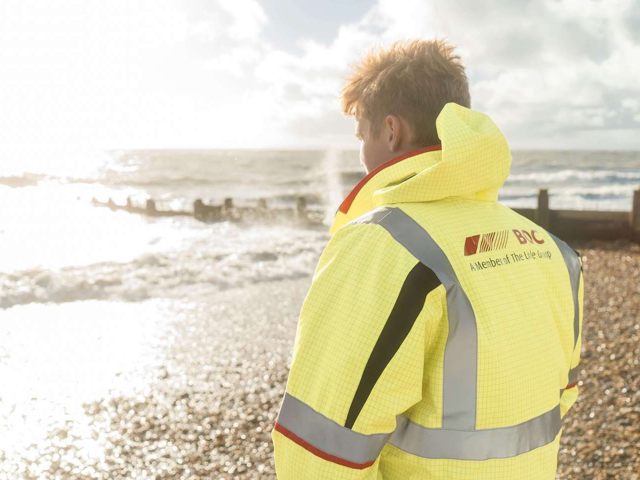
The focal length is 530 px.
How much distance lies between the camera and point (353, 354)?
1.13 meters

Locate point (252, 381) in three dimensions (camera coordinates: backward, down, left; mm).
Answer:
(-4992, 1323, 628)

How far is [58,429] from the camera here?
4217mm

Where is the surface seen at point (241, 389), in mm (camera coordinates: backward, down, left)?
(-4841, 1350, 712)

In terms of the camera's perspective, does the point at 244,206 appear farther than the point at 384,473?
Yes

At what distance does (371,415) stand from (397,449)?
0.19m

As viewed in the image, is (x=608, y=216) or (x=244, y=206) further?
(x=244, y=206)

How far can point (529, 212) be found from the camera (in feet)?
39.1

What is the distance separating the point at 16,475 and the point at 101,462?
0.54m

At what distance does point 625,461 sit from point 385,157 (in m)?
3.20

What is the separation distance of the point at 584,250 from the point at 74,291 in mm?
9404

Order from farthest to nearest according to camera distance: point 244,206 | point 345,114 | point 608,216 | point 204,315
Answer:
1. point 244,206
2. point 608,216
3. point 204,315
4. point 345,114

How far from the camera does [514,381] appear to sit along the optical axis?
48.9 inches

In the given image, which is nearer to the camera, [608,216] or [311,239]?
[608,216]

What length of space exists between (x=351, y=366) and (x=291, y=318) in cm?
592

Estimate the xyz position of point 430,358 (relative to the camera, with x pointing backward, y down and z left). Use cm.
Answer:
(-122, 27, -25)

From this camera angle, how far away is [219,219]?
769 inches

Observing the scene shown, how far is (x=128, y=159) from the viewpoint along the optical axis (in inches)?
2504

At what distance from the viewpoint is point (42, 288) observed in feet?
29.5

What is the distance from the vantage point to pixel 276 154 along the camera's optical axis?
231 ft

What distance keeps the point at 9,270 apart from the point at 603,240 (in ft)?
38.2

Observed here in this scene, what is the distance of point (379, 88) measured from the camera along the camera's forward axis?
4.82ft

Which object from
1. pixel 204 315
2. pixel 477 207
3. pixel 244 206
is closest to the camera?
pixel 477 207
